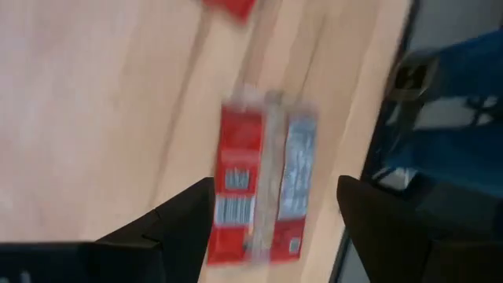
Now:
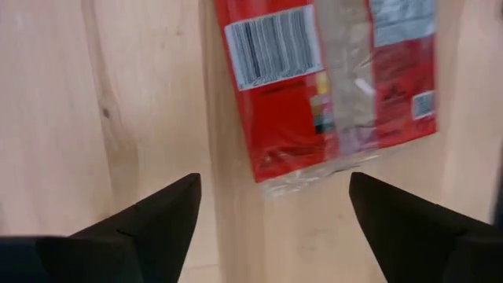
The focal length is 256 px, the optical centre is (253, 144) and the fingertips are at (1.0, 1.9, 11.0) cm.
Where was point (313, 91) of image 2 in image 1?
[246, 231]
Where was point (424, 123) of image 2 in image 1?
[293, 255]
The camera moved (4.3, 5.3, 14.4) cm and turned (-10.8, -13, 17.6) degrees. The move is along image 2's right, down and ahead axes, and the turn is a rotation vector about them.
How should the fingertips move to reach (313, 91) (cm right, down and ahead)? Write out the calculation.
Same point in image 1: (246, 231)
Lens distortion: small
With the camera's turn undone = (246, 231) rotated by (10.8, 13, -17.6) degrees = (322, 171)
Shift in y = 171 - 91 = 80 px
Pixels from centre = 171 - 144 = 27 px
Depth = (focal length × move down - pixels from centre × move ahead) / shift = (256 × 5.3 - 27 × 14.4) / 80 = (1356.8 - 388.8) / 80 = 968 / 80 = 12.1 cm
Right of the camera = (x - centre x) × depth / focal length = (313 - 253) × 12.1 / 256 = 2.8 cm
Down from the camera = (y - centre y) × depth / focal length = (91 - 144) × 12.1 / 256 = -2.5 cm
Offset = (right, down, depth) - fingertips = (2.8, -2.5, 12.1) - (1.0, 1.9, 11.0) = (1.8, -4.4, 1.1) cm
If I closed now, would that point be between the fingertips? no
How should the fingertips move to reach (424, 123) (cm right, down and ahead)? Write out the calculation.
Same point in image 1: (293, 255)
Lens distortion: small
With the camera's turn undone = (293, 255) rotated by (10.8, 13, -17.6) degrees = (377, 182)
Shift in y = 182 - 123 = 59 px
Pixels from centre = 182 - 144 = 38 px
Depth = (focal length × move down - pixels from centre × move ahead) / shift = (256 × 5.3 - 38 × 14.4) / 59 = (1356.8 - 547.2) / 59 = 809.6 / 59 = 13.7 cm
Right of the camera ≈ 9.3 cm
Down from the camera ≈ -1.1 cm
Offset = (right, down, depth) - fingertips = (9.3, -1.1, 13.7) - (1.0, 1.9, 11.0) = (8.3, -3.0, 2.7) cm
If I closed now, would that point be between the fingertips? no
